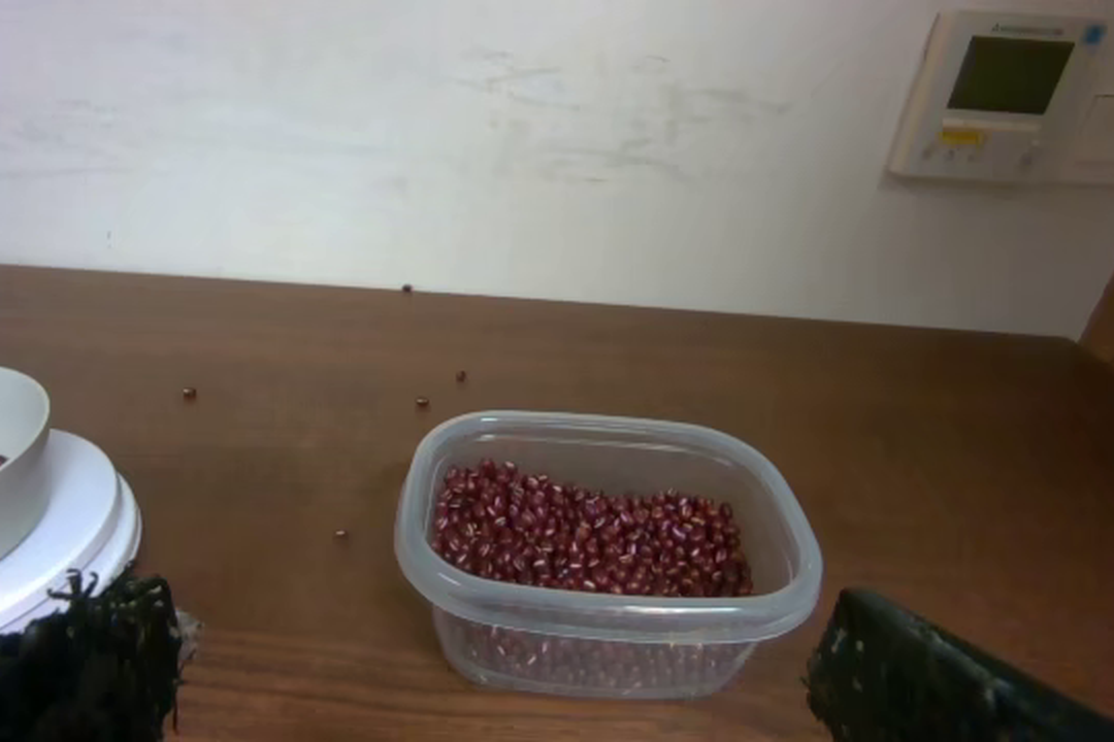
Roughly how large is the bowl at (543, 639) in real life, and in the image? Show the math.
Real span ~ 15.6 cm
Edge pixels: (394, 542), (822, 573)
Apparent span = sqrt((822 - 394)**2 + (573 - 542)**2) = 429 px
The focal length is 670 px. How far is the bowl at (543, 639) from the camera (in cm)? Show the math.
Depth = focal length * real span / apparent span = 670 * 15.6 / 429 = 24.4 cm
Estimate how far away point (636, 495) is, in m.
0.32
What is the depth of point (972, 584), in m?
0.35
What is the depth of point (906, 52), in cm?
52.8
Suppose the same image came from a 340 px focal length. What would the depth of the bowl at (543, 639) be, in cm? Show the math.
Depth = focal length * real span / apparent span = 340 * 15.6 / 429 = 12.4 cm
